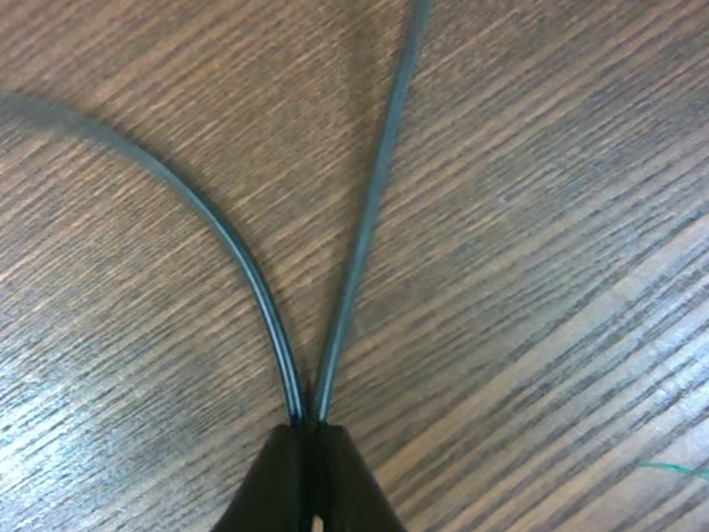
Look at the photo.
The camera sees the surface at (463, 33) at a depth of 100 mm.
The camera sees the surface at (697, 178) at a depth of 103 mm.
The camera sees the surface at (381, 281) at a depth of 99 mm.
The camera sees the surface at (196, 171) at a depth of 96 mm.
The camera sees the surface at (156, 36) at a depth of 96 mm.
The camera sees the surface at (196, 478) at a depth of 96 mm.
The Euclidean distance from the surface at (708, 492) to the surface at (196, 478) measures 100 mm.
